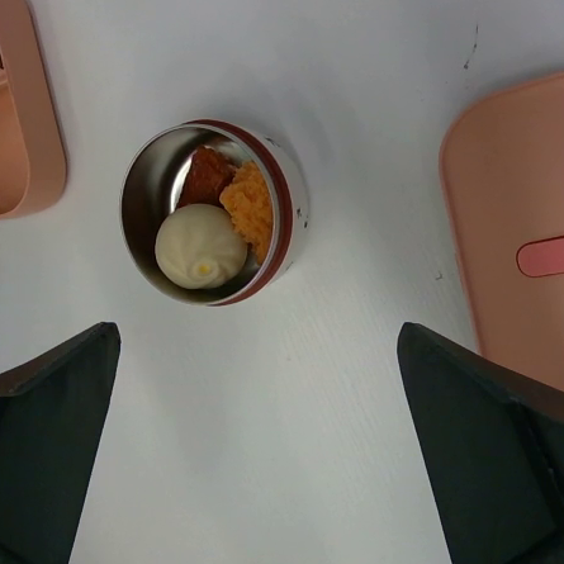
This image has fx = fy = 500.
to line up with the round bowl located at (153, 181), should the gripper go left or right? left
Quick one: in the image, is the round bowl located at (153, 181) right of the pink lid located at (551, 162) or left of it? left
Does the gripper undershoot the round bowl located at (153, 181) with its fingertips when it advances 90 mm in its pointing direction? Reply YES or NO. YES
